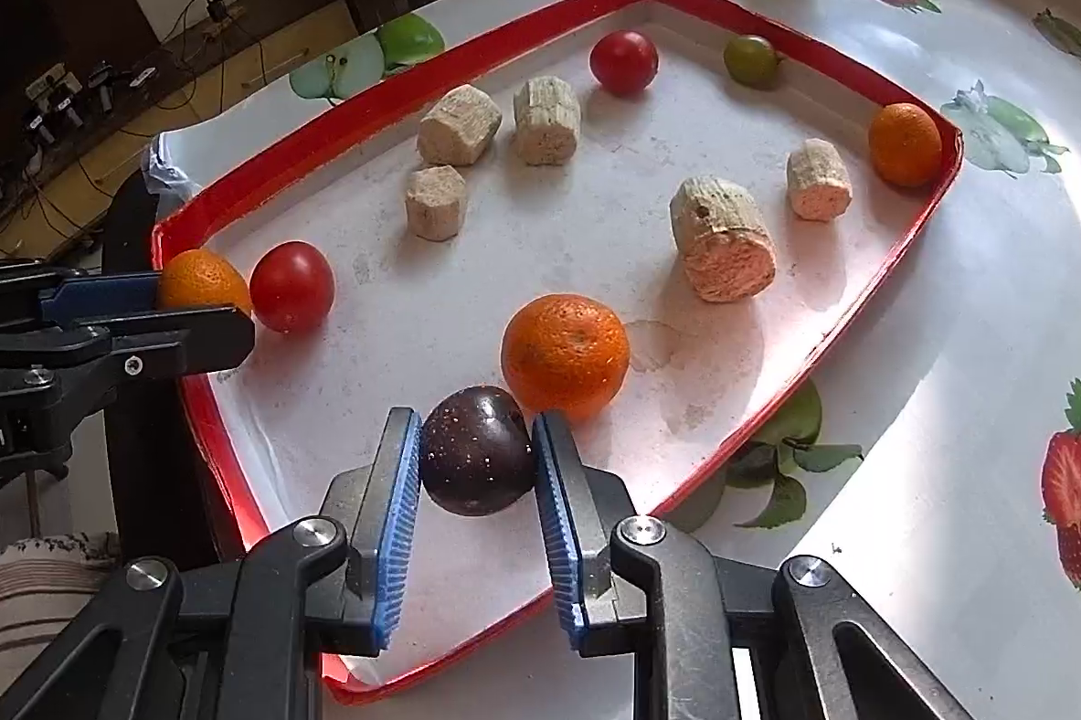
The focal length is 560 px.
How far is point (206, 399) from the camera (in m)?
0.169
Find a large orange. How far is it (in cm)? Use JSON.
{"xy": [196, 280], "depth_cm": 15.2}
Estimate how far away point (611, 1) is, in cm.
28.5
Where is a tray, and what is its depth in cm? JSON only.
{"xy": [414, 329], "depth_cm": 19.5}
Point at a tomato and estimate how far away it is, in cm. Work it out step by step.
Position in the image: (292, 283)
Edges: (288, 242), (296, 331)
Apparent size = sqrt((296 - 288)^2 + (331 - 242)^2) = 89 px
Actual size ≈ 3.2 cm
Distance = focal length * actual size / apparent size = 560 * 3.2 / 89 = 20.1 cm
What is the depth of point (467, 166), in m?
0.243
